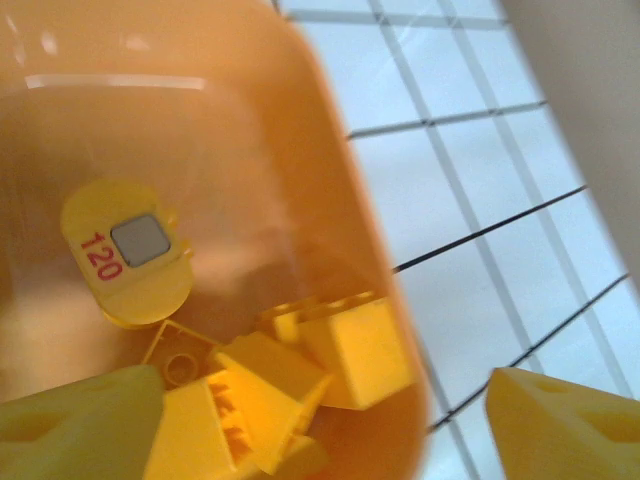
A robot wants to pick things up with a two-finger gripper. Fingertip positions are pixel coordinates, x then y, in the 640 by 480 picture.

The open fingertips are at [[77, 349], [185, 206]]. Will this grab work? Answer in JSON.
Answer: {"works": true}

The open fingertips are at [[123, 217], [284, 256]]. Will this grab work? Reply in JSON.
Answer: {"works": false, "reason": "finger_hits_object"}

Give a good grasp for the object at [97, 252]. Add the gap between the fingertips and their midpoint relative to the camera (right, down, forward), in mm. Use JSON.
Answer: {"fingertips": [[53, 292], [193, 236]], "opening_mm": 64, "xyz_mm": [-86, 9, 180]}

